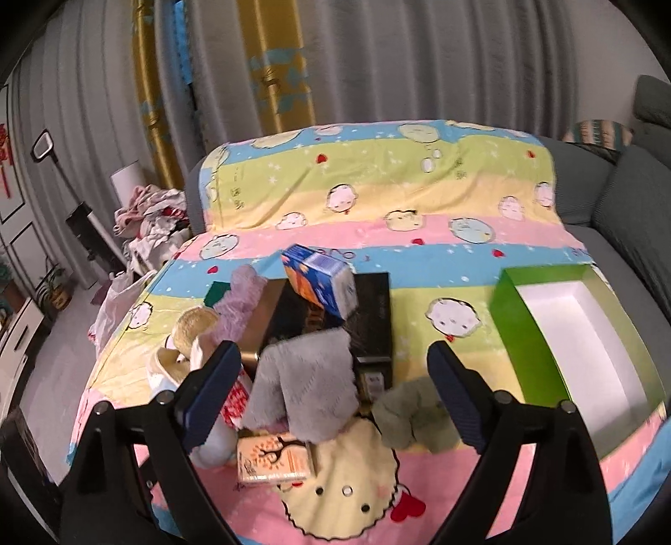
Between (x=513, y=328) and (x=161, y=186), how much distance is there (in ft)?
4.622

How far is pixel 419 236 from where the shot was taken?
489 millimetres

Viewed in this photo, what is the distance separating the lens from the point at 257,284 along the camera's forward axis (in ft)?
0.932

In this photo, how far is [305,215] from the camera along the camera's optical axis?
0.621 metres

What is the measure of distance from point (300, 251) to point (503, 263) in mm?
366

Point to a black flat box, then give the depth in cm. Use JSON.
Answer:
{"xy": [373, 310], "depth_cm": 23.7}

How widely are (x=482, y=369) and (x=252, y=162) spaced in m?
0.649

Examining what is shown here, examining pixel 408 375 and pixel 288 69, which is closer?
pixel 408 375

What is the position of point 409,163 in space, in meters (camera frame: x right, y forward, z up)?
(0.172, 0.553, 0.262)

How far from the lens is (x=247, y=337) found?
0.780ft

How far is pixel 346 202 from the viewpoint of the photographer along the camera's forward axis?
596mm

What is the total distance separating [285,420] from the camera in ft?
0.714

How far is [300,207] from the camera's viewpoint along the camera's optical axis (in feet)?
2.022

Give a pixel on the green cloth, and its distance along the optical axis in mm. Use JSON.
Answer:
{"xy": [403, 415], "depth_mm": 200}

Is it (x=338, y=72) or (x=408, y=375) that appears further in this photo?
(x=338, y=72)

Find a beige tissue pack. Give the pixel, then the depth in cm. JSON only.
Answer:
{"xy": [273, 461], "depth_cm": 18.7}

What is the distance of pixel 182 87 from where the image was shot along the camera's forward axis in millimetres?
746

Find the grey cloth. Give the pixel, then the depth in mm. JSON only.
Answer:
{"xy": [310, 386], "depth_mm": 184}

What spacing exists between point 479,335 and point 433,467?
0.600 feet

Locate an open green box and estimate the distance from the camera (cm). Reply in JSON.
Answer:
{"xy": [516, 327], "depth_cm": 24.7}

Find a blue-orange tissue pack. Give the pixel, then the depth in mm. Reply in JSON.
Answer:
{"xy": [323, 285], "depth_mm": 215}

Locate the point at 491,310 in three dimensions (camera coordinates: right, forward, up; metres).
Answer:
(0.218, 0.314, -0.052)
